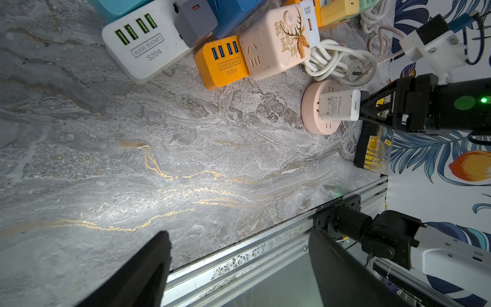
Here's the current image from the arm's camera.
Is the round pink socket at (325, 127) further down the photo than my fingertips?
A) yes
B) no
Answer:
B
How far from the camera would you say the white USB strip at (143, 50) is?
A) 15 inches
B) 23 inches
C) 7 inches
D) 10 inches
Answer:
C
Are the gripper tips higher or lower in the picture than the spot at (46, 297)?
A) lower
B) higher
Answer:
B
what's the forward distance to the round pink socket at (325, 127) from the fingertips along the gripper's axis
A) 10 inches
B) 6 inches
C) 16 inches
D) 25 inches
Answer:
A
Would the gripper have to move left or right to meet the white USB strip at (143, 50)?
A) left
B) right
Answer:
A
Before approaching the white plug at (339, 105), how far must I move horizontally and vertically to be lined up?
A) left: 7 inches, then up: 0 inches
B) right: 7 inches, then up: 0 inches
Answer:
B
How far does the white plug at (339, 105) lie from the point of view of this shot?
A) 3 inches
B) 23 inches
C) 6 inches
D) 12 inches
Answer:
D
